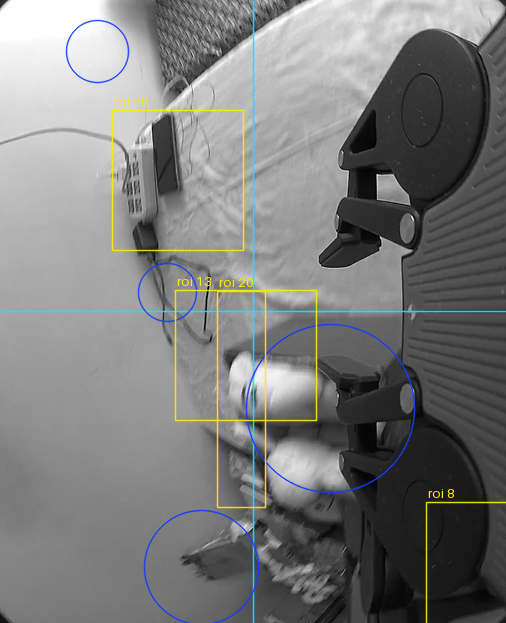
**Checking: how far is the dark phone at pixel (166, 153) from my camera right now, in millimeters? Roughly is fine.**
around 488 mm

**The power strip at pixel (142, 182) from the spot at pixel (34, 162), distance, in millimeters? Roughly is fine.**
around 291 mm

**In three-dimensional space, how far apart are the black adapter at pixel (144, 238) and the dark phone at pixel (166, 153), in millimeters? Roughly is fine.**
around 201 mm

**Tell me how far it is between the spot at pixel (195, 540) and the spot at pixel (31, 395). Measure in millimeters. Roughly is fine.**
around 697 mm

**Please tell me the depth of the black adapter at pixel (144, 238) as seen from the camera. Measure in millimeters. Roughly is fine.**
around 607 mm

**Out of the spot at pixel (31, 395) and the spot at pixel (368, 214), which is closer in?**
the spot at pixel (368, 214)

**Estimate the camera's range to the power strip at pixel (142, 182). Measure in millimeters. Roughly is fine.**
around 538 mm

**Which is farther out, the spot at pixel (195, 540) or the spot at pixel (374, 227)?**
the spot at pixel (195, 540)

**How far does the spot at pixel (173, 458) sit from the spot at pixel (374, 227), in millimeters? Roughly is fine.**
around 814 mm

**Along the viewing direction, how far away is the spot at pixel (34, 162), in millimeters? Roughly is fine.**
around 460 mm

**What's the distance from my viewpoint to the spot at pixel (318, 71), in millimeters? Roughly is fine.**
around 251 mm

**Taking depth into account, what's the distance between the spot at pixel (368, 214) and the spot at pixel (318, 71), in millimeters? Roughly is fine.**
around 309 mm

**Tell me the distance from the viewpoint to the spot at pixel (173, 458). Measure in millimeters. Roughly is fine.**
around 712 mm

